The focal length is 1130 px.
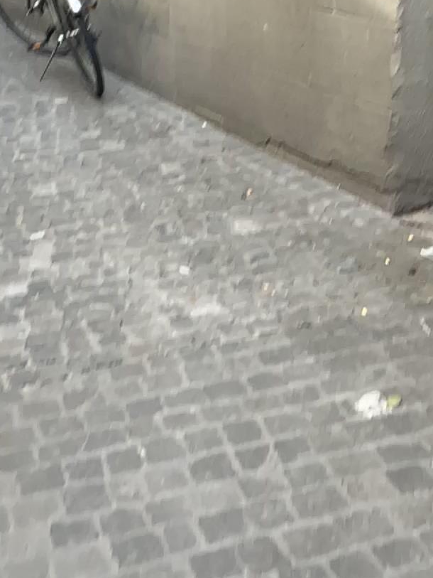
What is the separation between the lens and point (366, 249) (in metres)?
3.82

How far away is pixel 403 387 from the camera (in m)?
2.95

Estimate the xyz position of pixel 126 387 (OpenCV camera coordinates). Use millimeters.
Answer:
(-240, 262, 3041)

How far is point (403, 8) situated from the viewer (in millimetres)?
3800

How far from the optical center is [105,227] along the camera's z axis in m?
4.15

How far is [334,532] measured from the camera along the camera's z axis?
2.42 m

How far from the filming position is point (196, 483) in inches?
103

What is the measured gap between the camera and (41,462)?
2729 millimetres

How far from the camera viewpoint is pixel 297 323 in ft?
10.9

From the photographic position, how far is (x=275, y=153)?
4835 millimetres
